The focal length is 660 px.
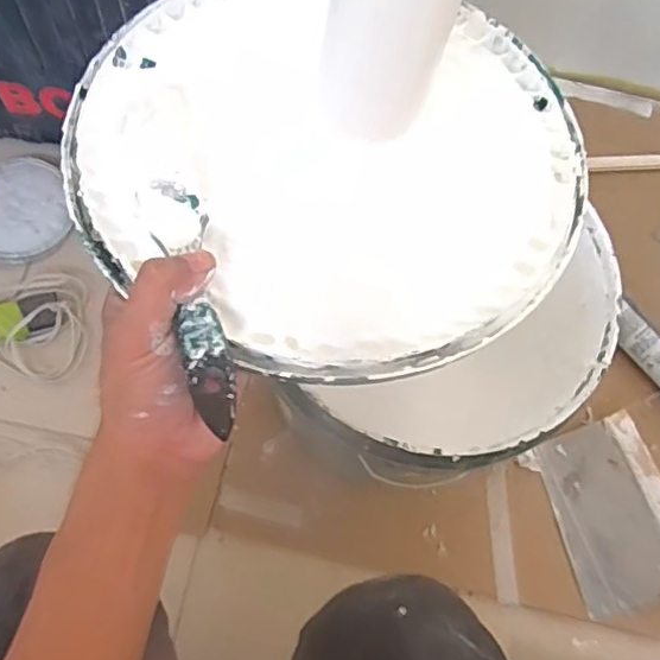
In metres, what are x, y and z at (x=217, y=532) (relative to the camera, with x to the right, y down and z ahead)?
(-0.133, 0.239, 0.785)

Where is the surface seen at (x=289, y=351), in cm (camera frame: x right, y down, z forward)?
(-2.1, 1.1, 33.1)

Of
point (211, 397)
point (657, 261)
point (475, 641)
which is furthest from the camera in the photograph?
point (657, 261)

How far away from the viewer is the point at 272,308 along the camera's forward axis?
34.5cm

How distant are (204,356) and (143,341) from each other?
0.030m

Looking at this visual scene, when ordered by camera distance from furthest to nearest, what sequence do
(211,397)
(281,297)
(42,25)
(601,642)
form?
(601,642)
(42,25)
(281,297)
(211,397)

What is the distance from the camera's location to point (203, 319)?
31.8 centimetres

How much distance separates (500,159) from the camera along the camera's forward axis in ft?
1.338

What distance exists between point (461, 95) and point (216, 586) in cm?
60.7

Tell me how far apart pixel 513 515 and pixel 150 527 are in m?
0.594

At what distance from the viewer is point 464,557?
79.6 cm

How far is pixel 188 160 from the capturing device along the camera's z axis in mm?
361

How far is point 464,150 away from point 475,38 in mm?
92

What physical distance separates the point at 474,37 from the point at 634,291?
645 millimetres

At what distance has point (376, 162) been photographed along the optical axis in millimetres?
406

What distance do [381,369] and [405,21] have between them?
16.5 centimetres

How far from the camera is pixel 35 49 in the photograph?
72.4cm

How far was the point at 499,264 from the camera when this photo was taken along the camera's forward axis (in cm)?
37.1

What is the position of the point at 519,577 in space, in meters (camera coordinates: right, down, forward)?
(0.224, 0.293, 0.798)

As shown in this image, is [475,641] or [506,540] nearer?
[475,641]

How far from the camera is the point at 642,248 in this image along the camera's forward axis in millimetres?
1002

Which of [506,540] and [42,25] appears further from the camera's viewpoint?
[506,540]

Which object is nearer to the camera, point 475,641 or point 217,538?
point 475,641
